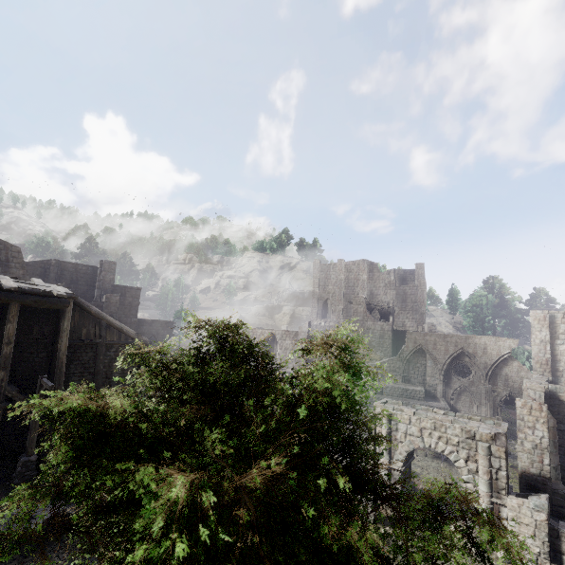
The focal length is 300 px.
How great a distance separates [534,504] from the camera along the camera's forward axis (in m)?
12.8

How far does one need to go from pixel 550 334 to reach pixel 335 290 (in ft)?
113

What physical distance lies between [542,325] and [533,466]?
57.0ft

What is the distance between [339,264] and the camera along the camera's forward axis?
60054mm

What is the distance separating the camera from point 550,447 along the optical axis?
1638 cm

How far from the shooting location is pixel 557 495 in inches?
623

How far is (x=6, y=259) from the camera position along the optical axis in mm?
25206

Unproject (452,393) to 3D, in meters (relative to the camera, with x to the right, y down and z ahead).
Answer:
(17.98, 11.79, 32.50)

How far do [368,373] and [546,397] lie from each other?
23.4m

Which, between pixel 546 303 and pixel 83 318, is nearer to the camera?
pixel 83 318

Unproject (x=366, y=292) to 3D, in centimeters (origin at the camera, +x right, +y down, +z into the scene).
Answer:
(1571, 190, 5727)

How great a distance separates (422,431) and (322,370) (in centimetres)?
1504

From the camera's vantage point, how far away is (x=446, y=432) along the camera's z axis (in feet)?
50.4

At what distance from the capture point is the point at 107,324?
64.5 feet

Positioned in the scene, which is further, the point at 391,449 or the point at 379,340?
the point at 379,340

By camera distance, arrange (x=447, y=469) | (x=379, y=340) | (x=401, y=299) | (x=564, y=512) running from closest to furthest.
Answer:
(x=564, y=512) → (x=447, y=469) → (x=379, y=340) → (x=401, y=299)

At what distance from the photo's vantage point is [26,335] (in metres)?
16.3

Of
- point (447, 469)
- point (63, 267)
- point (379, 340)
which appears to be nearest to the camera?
point (447, 469)

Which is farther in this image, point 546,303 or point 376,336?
point 546,303

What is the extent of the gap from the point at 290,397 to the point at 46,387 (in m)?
13.8

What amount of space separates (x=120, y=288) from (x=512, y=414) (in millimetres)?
56248

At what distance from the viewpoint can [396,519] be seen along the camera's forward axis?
4180 mm

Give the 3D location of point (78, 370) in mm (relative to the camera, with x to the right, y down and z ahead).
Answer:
(-12474, 5366, 18152)
